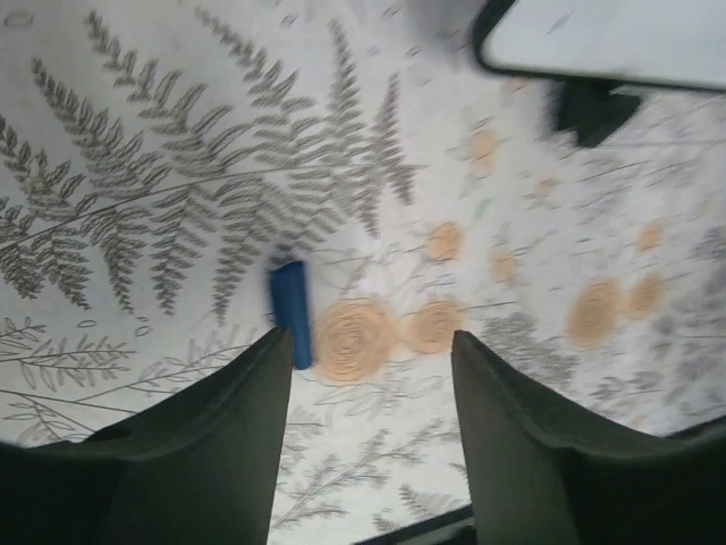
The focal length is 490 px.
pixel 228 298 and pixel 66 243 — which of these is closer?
pixel 66 243

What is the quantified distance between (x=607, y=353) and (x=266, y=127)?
0.234 m

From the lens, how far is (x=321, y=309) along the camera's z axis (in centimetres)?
19.4

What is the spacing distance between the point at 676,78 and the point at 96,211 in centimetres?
22.4

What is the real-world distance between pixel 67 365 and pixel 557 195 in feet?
0.691

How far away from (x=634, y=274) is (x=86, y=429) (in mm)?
274

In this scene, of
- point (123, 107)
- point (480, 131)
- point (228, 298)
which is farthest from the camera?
point (480, 131)

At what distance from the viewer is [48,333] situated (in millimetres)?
156

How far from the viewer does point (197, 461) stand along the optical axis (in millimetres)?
70

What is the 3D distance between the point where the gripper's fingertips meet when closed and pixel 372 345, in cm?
6.1

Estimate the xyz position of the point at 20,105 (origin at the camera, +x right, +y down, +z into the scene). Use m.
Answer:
(-0.093, -0.046, 0.136)

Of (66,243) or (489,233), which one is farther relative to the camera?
(489,233)

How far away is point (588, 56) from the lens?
0.552ft

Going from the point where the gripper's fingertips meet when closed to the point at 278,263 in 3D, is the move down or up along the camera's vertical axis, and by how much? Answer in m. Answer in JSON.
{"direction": "up", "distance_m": 0.023}

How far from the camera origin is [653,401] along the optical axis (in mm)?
321

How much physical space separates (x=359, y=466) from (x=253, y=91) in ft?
0.549

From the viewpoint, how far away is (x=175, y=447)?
0.209 ft

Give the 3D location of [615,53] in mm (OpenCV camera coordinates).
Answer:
(90, -78, 170)

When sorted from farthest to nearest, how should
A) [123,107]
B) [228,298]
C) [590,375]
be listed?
[590,375]
[228,298]
[123,107]

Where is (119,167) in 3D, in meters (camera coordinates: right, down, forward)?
(-0.074, -0.032, 0.150)

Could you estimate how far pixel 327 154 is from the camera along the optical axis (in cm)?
17.6

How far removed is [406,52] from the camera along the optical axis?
17.6 cm

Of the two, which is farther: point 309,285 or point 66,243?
point 309,285

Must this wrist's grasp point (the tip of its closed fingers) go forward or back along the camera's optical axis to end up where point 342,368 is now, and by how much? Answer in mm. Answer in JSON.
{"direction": "forward", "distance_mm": 57}

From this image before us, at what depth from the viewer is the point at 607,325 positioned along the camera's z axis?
0.898ft

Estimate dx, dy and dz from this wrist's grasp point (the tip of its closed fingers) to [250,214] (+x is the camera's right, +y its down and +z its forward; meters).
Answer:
(-0.042, -0.041, 0.022)

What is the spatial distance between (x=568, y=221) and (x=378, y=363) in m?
0.117
